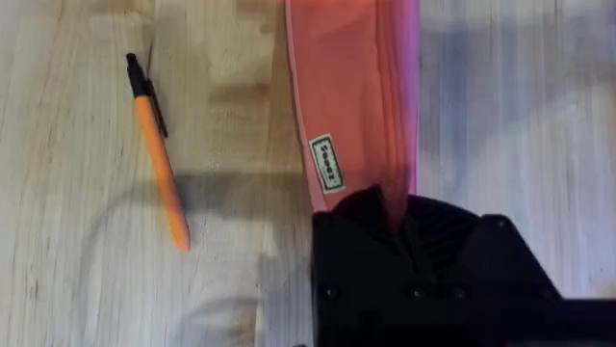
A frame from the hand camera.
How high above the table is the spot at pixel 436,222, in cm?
13.2 cm
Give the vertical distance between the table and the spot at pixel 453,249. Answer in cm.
14.5 cm
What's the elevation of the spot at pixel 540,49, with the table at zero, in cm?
0.0 cm
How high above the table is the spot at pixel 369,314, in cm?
16.9 cm
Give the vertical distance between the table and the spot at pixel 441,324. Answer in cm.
17.9 cm
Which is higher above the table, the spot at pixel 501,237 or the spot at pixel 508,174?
the spot at pixel 501,237
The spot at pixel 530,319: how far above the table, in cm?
18.2 cm
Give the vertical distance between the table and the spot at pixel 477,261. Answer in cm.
15.3 cm
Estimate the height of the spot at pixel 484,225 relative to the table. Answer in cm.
14.0 cm
